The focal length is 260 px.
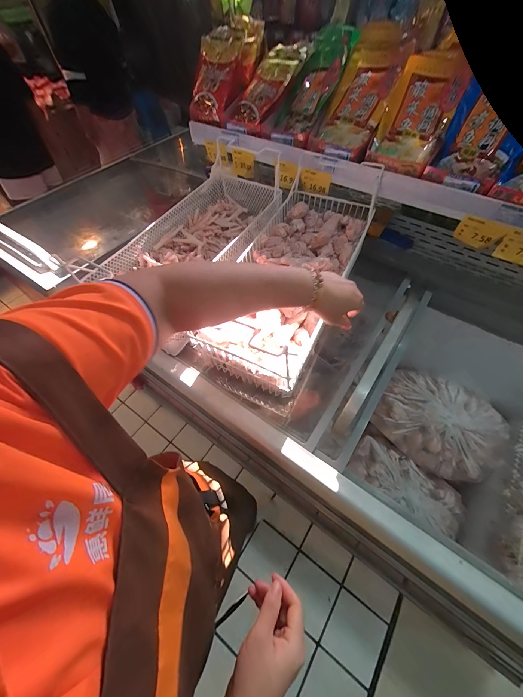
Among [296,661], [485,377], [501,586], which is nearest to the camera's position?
[296,661]

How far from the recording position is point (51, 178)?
1512 mm

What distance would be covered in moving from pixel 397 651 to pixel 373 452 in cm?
84.4

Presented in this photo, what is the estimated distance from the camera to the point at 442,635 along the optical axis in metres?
1.036

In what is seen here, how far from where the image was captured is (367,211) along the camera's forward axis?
0.791 metres

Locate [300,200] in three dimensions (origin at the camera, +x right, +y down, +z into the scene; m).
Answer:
(0.130, -0.498, 0.863)

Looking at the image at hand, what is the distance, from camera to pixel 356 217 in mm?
818

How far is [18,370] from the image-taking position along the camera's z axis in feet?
0.574

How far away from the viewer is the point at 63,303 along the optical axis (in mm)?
227

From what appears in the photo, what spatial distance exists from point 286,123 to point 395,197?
1.388 ft

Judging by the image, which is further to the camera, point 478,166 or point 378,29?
point 378,29

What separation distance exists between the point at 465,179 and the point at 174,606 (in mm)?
958

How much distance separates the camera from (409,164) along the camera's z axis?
680mm

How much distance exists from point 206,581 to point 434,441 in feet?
3.059

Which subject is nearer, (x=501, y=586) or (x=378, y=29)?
(x=501, y=586)

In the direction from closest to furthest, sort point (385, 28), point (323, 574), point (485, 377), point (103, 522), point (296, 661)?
point (103, 522) < point (296, 661) < point (385, 28) < point (485, 377) < point (323, 574)

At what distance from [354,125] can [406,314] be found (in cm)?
56.3

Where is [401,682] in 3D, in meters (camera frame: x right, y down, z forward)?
(0.552, 1.312, 1.009)

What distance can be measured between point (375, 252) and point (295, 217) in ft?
1.035

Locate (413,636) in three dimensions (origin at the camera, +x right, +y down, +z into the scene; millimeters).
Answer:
(634, 1198, 1069)

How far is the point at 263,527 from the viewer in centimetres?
116.2

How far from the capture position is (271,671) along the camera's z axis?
0.922ft

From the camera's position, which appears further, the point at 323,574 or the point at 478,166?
the point at 323,574
